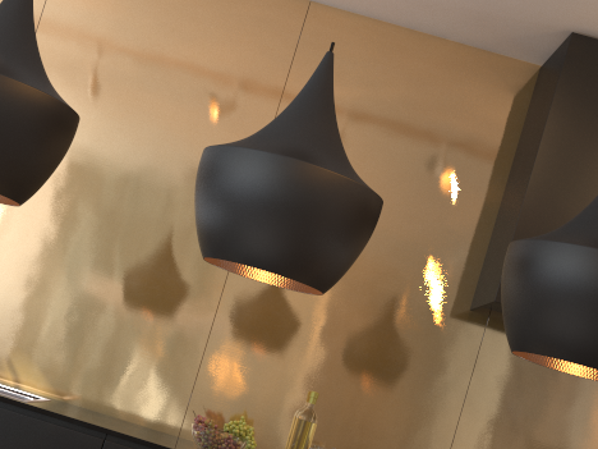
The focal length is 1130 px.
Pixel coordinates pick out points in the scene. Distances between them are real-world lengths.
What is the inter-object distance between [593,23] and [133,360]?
7.17ft

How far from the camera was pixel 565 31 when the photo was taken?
4.40 meters

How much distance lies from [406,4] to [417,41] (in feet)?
0.92

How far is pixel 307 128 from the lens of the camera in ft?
7.95

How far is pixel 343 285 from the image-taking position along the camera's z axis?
4.67 metres

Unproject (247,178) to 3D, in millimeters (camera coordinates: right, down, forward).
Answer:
(-106, -92, 2307)

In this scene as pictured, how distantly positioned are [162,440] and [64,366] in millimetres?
705

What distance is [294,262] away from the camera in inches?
91.4

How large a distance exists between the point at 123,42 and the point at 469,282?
175 centimetres

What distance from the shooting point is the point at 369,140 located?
4760mm

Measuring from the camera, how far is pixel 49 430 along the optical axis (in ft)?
12.6

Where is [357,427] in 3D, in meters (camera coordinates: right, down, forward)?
(0.24, 0.83, 4.59)

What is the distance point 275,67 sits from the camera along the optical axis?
15.7 ft

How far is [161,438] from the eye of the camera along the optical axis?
420 centimetres

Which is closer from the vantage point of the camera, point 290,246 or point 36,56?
point 290,246

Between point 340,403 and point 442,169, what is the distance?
1053 mm

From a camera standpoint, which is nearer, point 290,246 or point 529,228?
point 290,246

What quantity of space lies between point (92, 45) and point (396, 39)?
1.27m

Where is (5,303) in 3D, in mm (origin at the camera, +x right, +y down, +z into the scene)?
(-1216, 327, 4604)

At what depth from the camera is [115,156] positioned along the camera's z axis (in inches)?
185

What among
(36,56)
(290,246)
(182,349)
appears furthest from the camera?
(182,349)

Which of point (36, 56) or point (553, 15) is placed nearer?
point (36, 56)

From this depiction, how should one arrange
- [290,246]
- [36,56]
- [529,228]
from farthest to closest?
1. [529,228]
2. [36,56]
3. [290,246]
